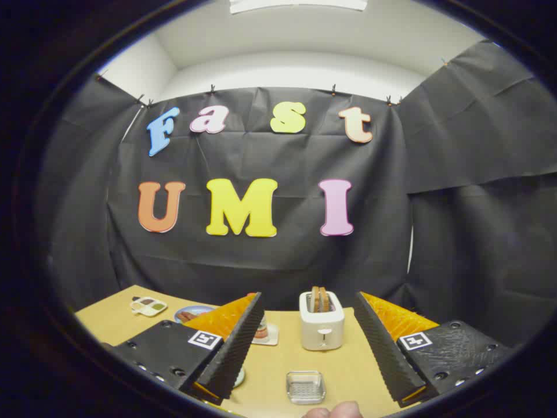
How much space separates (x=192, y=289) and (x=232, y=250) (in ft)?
1.20

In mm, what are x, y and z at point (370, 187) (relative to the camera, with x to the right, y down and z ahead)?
(450, -127, 841)

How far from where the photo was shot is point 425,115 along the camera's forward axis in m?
0.59

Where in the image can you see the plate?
(239, 378)

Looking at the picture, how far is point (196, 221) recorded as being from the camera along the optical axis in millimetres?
868

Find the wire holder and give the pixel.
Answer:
(306, 387)

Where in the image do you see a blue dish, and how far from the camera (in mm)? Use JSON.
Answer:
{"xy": [192, 314], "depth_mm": 564}

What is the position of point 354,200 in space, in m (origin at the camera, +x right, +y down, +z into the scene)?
(0.357, -0.051, 0.839)

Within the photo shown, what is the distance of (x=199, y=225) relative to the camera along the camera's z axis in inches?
34.06

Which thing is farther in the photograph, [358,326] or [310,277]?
[310,277]

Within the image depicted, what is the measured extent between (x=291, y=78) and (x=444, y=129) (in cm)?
99.0

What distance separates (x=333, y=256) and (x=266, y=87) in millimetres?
1204

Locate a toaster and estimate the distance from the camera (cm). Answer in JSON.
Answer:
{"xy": [321, 320], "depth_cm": 39.7}

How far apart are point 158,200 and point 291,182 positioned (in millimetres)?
748

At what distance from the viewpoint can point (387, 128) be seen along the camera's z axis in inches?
32.70

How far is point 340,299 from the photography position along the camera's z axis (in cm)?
80.8

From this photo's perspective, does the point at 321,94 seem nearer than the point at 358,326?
No

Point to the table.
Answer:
(343, 366)

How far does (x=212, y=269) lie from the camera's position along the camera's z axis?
837mm

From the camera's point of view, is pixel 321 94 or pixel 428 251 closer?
pixel 428 251

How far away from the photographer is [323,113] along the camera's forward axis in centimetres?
91.9

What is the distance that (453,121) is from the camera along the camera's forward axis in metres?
0.41

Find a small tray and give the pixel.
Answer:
(148, 306)
